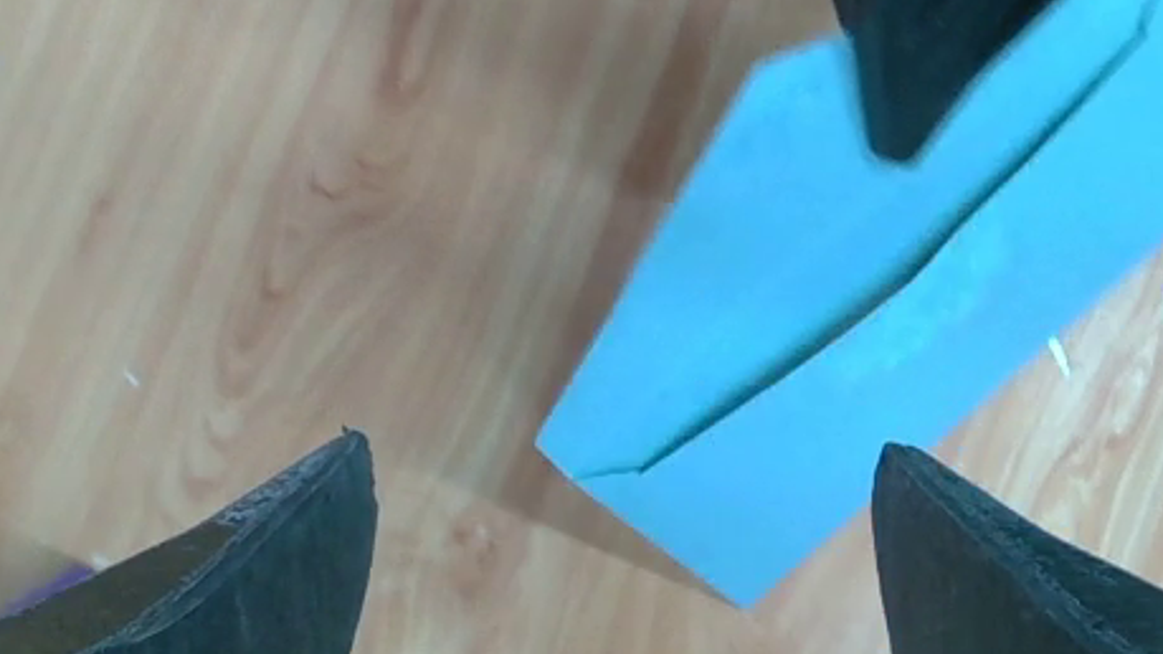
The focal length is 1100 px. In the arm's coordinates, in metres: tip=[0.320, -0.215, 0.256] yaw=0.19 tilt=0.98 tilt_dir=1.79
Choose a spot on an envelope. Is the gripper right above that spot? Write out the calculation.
Envelope: pixel (855, 285)
Spot straight below the gripper: (646, 446)
Error right in the picture ≈ 0.060 m
Error up in the picture ≈ 0.047 m
Picture right, in the arm's axes = (cos(yaw), sin(yaw)) = (cos(0.19), sin(0.19)) = (0.982, 0.189)
Picture up, in the arm's axes = (-sin(yaw), cos(yaw)) = (-0.189, 0.982)
Move = error right × picture right + error up × picture up = 0.060 × (0.982, 0.189) + 0.047 × (-0.189, 0.982) = (0.050, 0.057) m
Goal = tip + move = (0.320, -0.215) + (0.050, 0.057) = (0.370, -0.158) m
Length of the move = √(0.050² + 0.057²) = 0.076 m
Lined up (within 0.02 m)? 0.076 ≥ 0.02, so no
